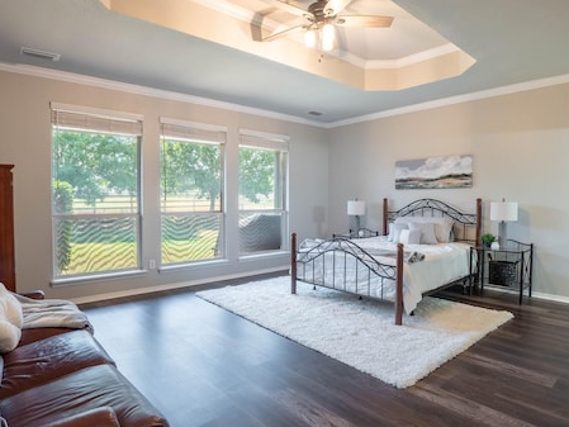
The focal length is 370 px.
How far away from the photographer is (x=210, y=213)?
5740 mm

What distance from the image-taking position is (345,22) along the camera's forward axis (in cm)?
328

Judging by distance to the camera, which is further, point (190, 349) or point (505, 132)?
point (505, 132)

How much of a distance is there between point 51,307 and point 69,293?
6.43ft

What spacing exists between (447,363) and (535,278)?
8.96 ft

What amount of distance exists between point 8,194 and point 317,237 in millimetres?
5228

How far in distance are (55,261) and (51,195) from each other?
790mm

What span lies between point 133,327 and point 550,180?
5.19m

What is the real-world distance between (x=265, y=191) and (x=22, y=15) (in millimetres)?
4201

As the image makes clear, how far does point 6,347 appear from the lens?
6.66 ft

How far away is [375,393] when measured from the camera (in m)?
2.49

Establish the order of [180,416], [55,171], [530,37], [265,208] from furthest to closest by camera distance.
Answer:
[265,208]
[55,171]
[530,37]
[180,416]

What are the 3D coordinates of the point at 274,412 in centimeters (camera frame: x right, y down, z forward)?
(-7, 122, 227)

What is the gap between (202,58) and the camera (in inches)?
151

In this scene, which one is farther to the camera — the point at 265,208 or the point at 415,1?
the point at 265,208

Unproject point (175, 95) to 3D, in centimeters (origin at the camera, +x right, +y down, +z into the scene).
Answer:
(-155, -167, 517)

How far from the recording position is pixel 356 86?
4.95 metres

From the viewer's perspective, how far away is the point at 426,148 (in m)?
5.79

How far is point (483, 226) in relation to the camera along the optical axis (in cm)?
523

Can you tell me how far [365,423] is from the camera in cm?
216

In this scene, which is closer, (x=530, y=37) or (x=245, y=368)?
(x=245, y=368)

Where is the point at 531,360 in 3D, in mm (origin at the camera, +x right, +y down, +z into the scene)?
(1973, 1175, 2990)

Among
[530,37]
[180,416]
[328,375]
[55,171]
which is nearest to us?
[180,416]
